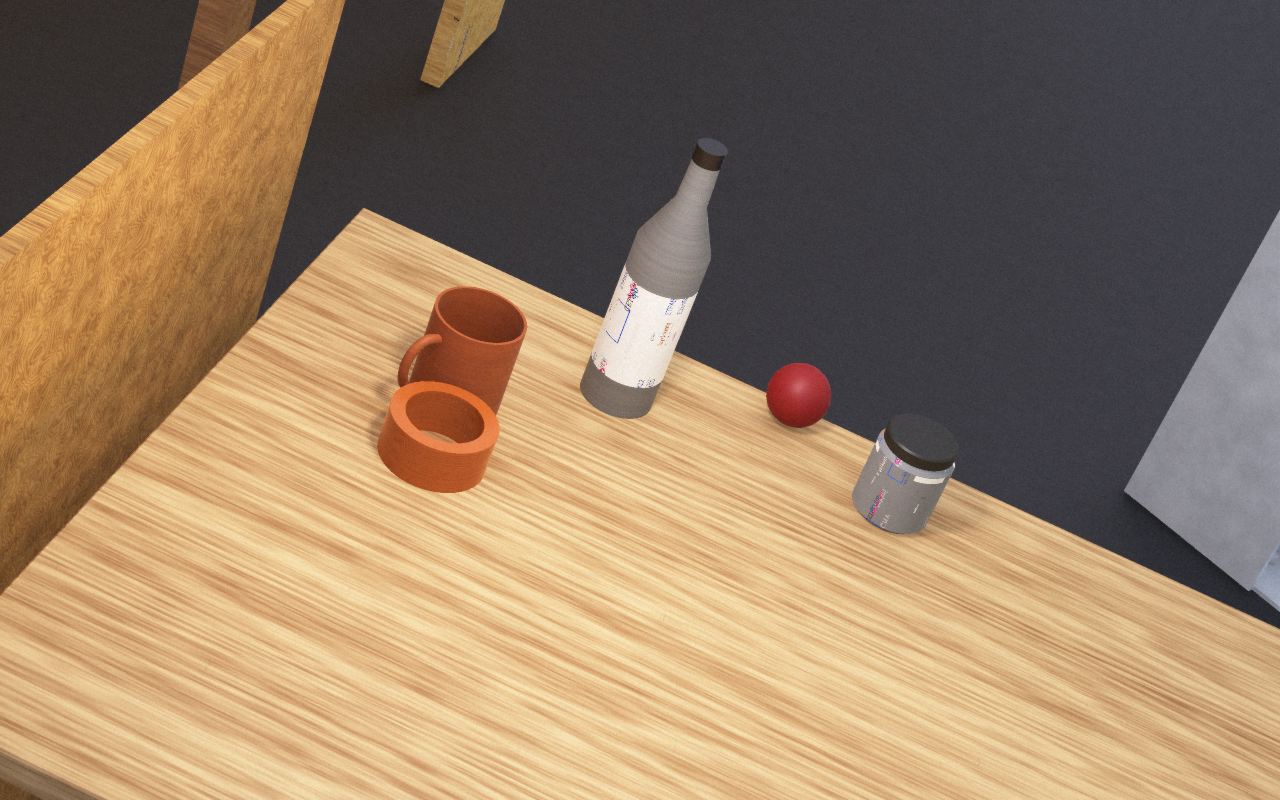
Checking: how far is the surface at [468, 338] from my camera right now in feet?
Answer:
7.5
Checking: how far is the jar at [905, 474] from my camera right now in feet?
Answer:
7.8
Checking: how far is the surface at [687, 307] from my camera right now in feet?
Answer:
7.8
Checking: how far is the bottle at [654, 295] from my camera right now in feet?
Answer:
7.7
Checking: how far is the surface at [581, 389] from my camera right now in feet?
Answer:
8.0
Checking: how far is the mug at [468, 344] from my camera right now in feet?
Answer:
7.5
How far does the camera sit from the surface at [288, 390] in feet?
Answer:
7.5
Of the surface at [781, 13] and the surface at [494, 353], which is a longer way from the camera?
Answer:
surface at [781, 13]
